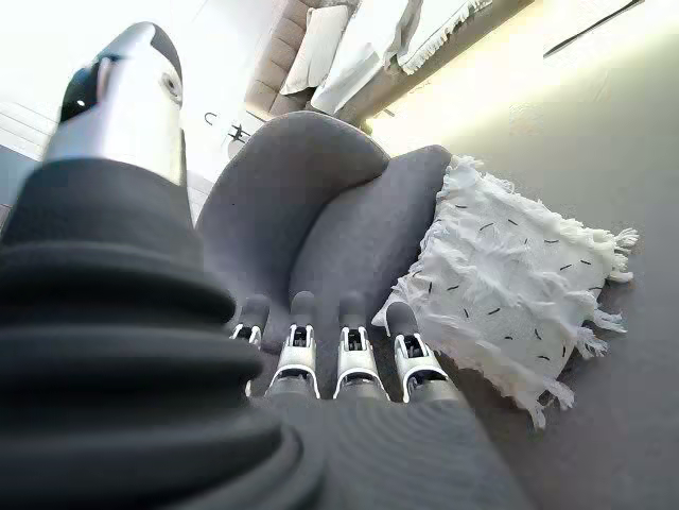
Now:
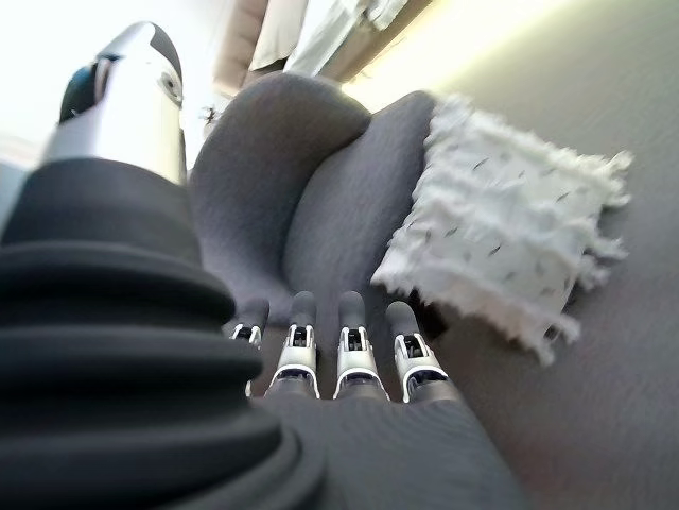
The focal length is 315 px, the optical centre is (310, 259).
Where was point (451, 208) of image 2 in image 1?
[454, 265]
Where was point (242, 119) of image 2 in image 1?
[266, 148]
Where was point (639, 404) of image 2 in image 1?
[622, 483]
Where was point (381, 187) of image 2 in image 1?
[390, 233]
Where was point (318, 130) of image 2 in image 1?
[337, 167]
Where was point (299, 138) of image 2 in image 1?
[318, 172]
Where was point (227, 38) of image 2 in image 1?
[262, 63]
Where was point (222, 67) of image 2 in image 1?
[254, 88]
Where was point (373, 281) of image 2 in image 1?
[375, 322]
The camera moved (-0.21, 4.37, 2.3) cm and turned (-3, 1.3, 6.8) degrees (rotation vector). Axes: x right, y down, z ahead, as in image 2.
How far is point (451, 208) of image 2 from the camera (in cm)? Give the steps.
Match in image 1: (454, 265)
Lens distortion: small
Without the rotation = (454, 265) rotated by (3, -1.3, -6.8) degrees = (444, 232)
Shift in y = 232 - 208 = 24 px
Pixels from centre = 232 - 259 = -27 px
Depth = (focal length * move down - pixels from centre * move ahead) / shift = (315 * 4.37 - (-27) * 2.3) / 24 = (1376.55 - (-62.1)) / 24 = 1438.65 / 24 = 59.9 cm
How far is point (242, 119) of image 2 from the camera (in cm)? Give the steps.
Match in image 1: (266, 148)
Lens distortion: small
Without the rotation = (266, 148) rotated by (3, -1.3, -6.8) degrees = (244, 135)
Shift in y = 135 - 119 = 16 px
Pixels from centre = 135 - 259 = -124 px
Depth = (focal length * move down - pixels from centre * move ahead) / shift = (315 * 4.37 - (-124) * 2.3) / 16 = (1376.55 - (-285.2)) / 16 = 1661.75 / 16 = 103.9 cm
